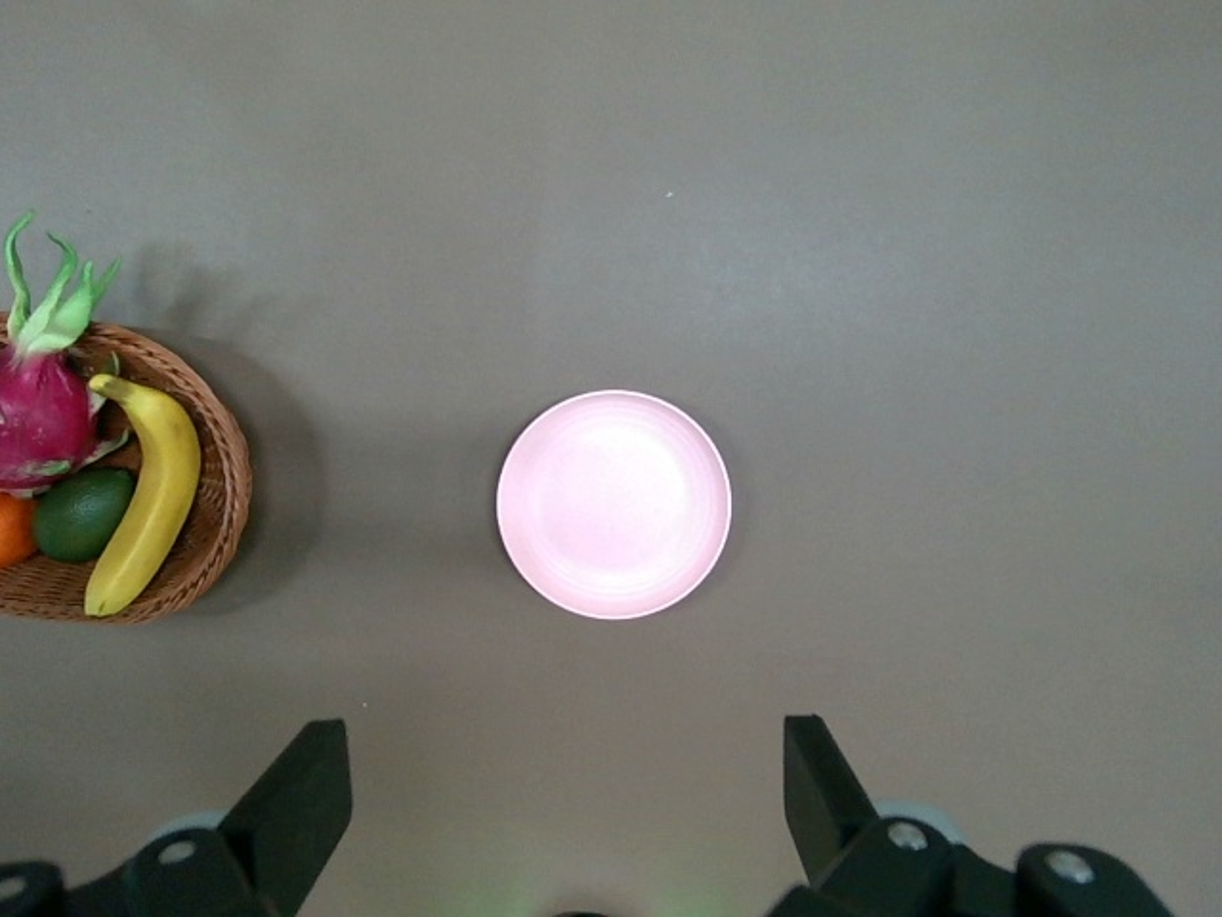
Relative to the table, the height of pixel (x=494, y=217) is 0.0 cm.
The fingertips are 47.9 cm off the table.
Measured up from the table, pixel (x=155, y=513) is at 6.5 cm.
